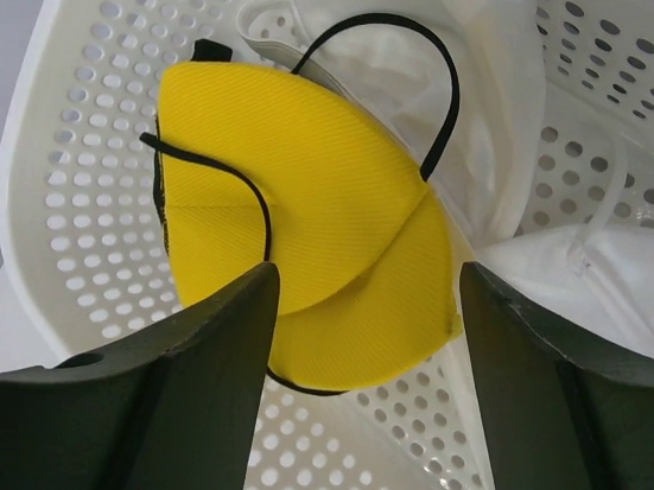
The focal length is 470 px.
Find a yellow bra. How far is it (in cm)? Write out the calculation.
Pixel: (347, 216)
Edges: (291, 72), (362, 386)
Apparent span = √((362 − 291)² + (386 − 72)²) = 322 px
True span ≈ 13.4 cm
Depth = focal length × true span / apparent span = 470 × 13.4 / 322 = 19.6 cm
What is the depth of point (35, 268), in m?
0.230
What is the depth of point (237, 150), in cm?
21.5
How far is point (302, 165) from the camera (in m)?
0.203
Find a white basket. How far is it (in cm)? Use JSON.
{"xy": [653, 56], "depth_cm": 13.1}
